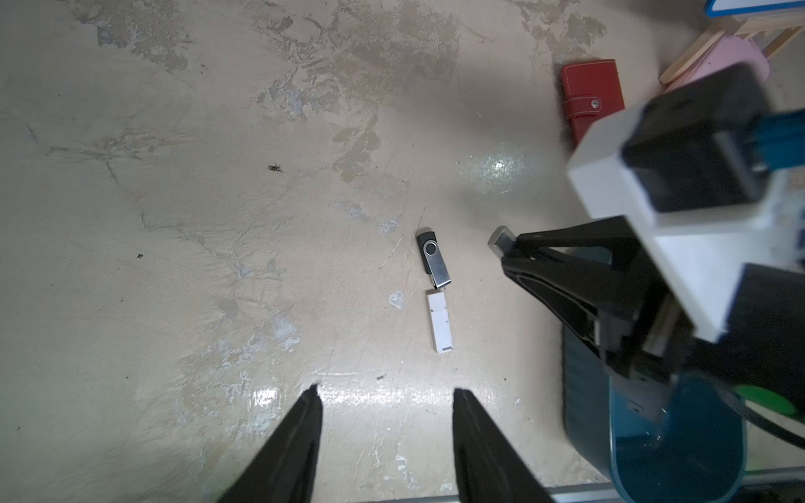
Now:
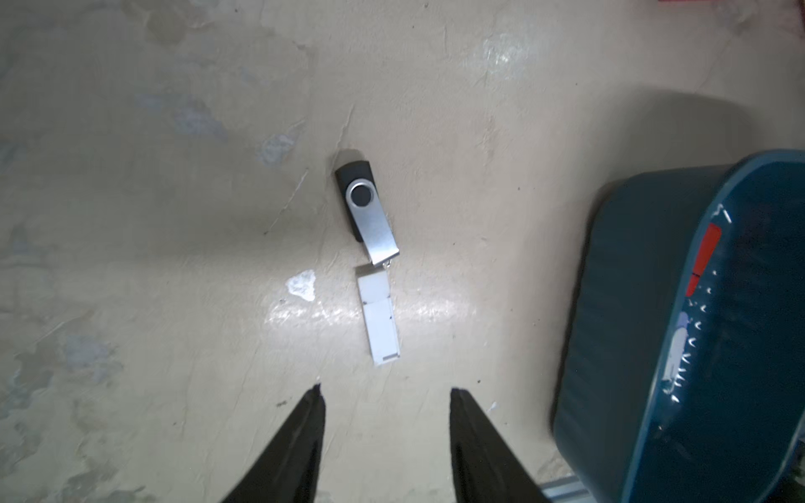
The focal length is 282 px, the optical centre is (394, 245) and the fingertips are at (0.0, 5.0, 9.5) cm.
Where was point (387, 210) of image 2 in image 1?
[443, 257]
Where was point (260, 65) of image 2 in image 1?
[384, 189]
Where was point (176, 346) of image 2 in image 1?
[328, 331]
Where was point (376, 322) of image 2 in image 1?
[437, 324]
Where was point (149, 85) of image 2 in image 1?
[338, 197]
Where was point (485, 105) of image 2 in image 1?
[491, 205]
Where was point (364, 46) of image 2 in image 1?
[431, 180]
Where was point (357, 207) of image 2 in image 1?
[428, 254]
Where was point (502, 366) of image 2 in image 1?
[520, 369]
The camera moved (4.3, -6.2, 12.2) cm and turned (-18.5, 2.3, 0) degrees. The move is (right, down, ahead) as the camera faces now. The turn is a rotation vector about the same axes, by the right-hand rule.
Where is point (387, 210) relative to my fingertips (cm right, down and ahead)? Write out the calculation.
Same point in image 1: (443, 257)
Lens distortion: small
Without the rotation = (443, 257) rotated by (18.5, -2.3, 0) degrees = (433, 164)
Parallax in x = 433 − 387 = 46 px
Pixels from centre = 433 − 394 = 39 px
Depth = (focal length × move right − pixels from centre × move ahead) ÷ parallax = (282 × 4.3 − 39 × 12.2) ÷ 46 = (1212.6 − 475.8) ÷ 46 = 736.8 ÷ 46 = 16.0 cm
Right of the camera = (x − centre x) × depth ÷ focal length = (387 − 394) × 16.0 ÷ 282 = -0.4 cm
Down from the camera = (y − centre y) × depth ÷ focal length = (210 − 245) × 16.0 ÷ 282 = -2.0 cm
From the fingertips = (right, down, depth) − fingertips = (-0.4, -2.0, 16.0) − (0.0, 5.0, 9.5) = (-0.4, -7.0, 6.5) cm
Would closing now pinch that exact spot? no
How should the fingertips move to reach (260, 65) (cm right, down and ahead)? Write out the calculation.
Same point in image 1: (384, 189)
Lens distortion: small
Without the rotation = (384, 189) rotated by (18.5, -2.3, 0) degrees = (370, 84)
Parallax in x = 370 − 260 = 110 px
Pixels from centre = 370 − 394 = -24 px
Depth = (focal length × move right − pixels from centre × move ahead) ÷ parallax = (282 × 4.3 − (-24) × 12.2) ÷ 110 = (1212.6 − (-292.8)) ÷ 110 = 1505.4 ÷ 110 = 13.7 cm
Right of the camera ≈ -6.5 cm
Down from the camera ≈ -8.2 cm
From the fingertips = (right, down, depth) − fingertips = (-6.5, -8.2, 13.7) − (0.0, 5.0, 9.5) = (-6.5, -13.2, 4.2) cm
Would closing now pinch that exact spot? no
